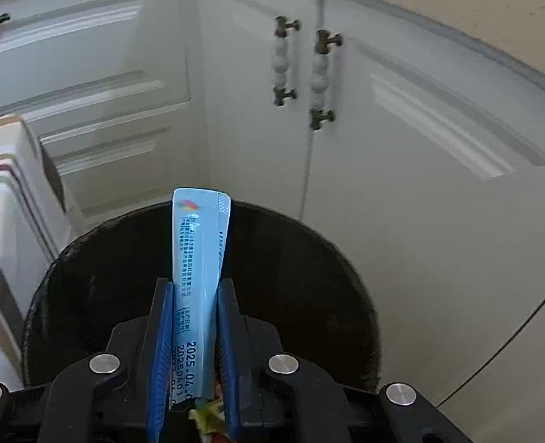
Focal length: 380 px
- Depth ordering question: the blue sachet at pixel (198, 256) in front of the bin at pixel (319, 269) relative to the camera?
1) No
2) Yes
- 2)
- How far does the camera sit from the surface at (53, 2)?
1) 11 inches
2) 6 inches
3) 3 inches
4) 20 inches
- 4)
- What depth would a depth sensor at the camera report for the surface at (372, 99)?
1) 8 inches
2) 26 inches
3) 14 inches
- 3)
- From the camera, how far is the surface at (14, 22)?
1) 20 inches
2) 10 inches
- 1)
- Between the bin at pixel (319, 269) and the surface at (190, 312), how far is it?
1) 9 inches
2) 6 inches
- 1)
- Please determine how far apart the blue sachet at pixel (198, 256) and the surface at (53, 2) are.
1) 53 inches
2) 27 inches
3) 210 inches
4) 105 inches
- 2)
- Camera-to-surface at (379, 106) range?
1) 8 inches
2) 27 inches
3) 50 inches
4) 14 inches
- 4)
- Say the depth of the surface at (464, 377).
1) 13 inches
2) 20 inches
- 1)
